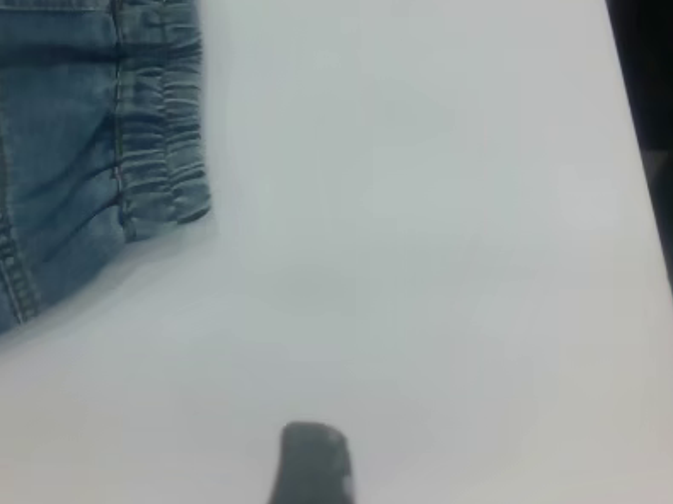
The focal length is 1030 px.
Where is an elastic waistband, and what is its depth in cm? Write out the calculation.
Location: (161, 164)
Opposite edges: (119, 64), (199, 61)
Size in the image = sqrt((199 - 119)^2 + (64 - 61)^2) = 80 px
True size: about 4.0 cm
Depth = focal length * true size / size in the image = 1030 * 4.0 / 80 = 51.5 cm
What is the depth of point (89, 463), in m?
0.407
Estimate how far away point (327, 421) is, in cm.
41.5
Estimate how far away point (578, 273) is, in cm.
45.0
